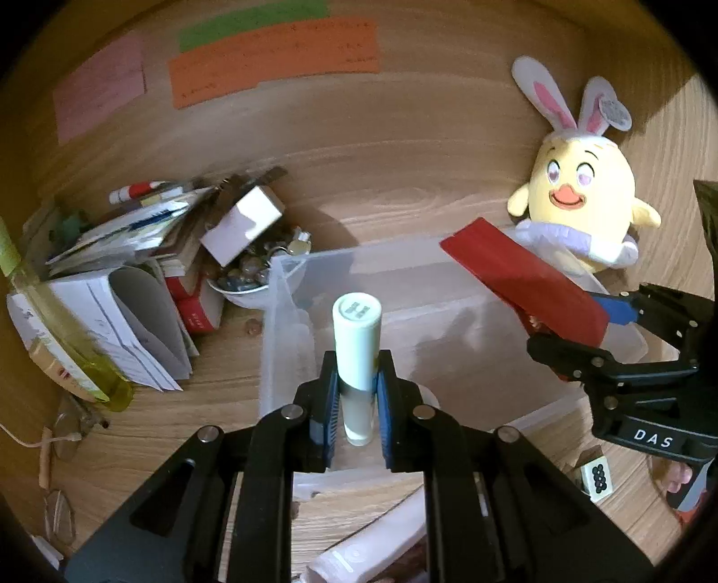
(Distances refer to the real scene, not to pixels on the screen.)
distance the spot at (197, 182) to the spot at (421, 418) - 29.8 cm
the spot at (193, 158) camera distance - 22.6 cm
real distance the spot at (488, 437) to the spot at (521, 262) - 13.2 cm
